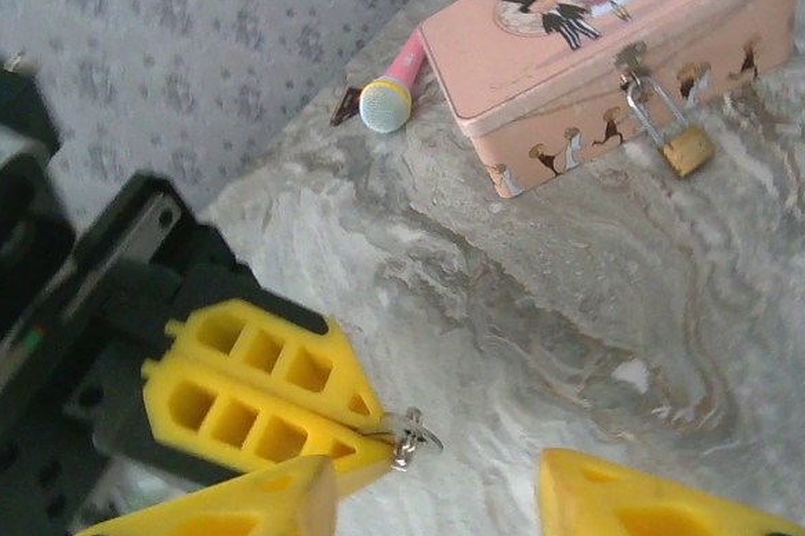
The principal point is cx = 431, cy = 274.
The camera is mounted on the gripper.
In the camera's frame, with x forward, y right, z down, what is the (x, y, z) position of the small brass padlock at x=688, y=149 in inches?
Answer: 14.3, 6.9, -3.3
